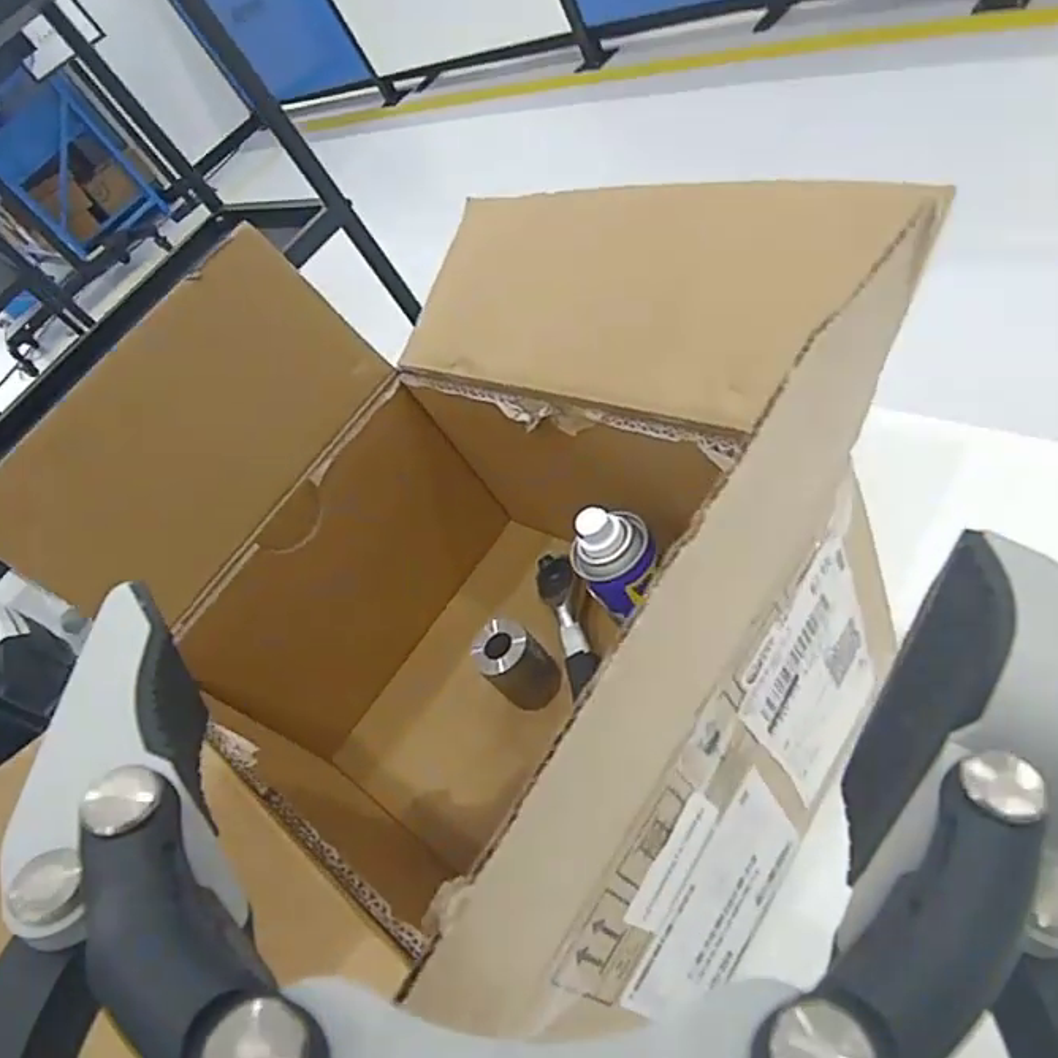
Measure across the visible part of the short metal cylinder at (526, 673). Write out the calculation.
Actual size ≈ 5.9 cm
Edges: (481, 632), (553, 698)
Size in the image = √((553 − 481)² + (698 − 632)²) = 98 px
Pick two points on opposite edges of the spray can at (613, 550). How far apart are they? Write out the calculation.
Actual size ≈ 4.9 cm
Edges: (604, 605), (620, 512)
Size in the image = √((620 − 604)² + (605 − 512)²) = 94 px
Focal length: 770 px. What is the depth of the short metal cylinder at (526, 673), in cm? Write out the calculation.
Distance = focal length × actual size / size in the image = 770 × 5.9 / 98 = 46.4 cm
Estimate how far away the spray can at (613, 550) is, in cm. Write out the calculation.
Distance = focal length × actual size / size in the image = 770 × 4.9 / 94 = 40.1 cm
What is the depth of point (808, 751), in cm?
34.1
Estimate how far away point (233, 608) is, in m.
0.443
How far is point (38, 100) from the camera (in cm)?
282.2
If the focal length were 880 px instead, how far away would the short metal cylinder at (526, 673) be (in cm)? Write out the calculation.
Distance = focal length × actual size / size in the image = 880 × 5.9 / 98 = 53.0 cm
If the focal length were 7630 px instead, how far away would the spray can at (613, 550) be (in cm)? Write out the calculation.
Distance = focal length × actual size / size in the image = 7630 × 4.9 / 94 = 397.7 cm
